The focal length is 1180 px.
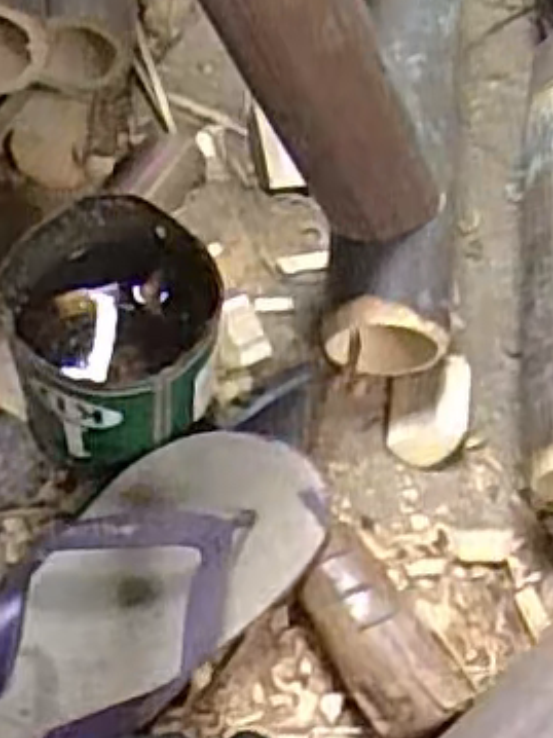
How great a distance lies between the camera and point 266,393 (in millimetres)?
645

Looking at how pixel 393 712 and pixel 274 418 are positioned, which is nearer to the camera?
pixel 393 712

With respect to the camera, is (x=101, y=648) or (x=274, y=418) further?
(x=274, y=418)

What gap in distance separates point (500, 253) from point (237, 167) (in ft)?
0.549

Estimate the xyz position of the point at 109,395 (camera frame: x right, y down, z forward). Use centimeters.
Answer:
(-7.5, 1.2, 53.7)

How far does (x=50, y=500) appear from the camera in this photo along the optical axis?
622mm

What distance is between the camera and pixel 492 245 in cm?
69.2

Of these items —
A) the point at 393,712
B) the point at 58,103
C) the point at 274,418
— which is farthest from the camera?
the point at 58,103

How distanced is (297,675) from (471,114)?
359mm

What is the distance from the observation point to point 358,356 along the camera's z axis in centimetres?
64.7

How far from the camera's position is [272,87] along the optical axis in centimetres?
51.7

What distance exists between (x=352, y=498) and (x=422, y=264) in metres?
0.130

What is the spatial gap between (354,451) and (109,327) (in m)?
0.146

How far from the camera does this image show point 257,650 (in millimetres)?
594

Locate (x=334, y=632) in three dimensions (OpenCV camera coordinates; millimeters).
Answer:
(28, 126, 568)

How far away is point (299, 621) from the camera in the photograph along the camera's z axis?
0.598 meters

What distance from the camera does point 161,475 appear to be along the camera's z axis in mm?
593

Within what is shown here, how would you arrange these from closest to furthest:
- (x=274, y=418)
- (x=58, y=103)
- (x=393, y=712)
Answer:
(x=393, y=712), (x=274, y=418), (x=58, y=103)

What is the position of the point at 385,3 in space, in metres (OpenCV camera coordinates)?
(0.064, -0.213, 0.688)

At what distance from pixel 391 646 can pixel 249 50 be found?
0.282 metres

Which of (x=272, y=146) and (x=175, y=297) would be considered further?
(x=272, y=146)

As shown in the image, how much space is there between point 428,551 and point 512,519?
0.161 ft

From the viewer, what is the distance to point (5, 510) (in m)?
0.619
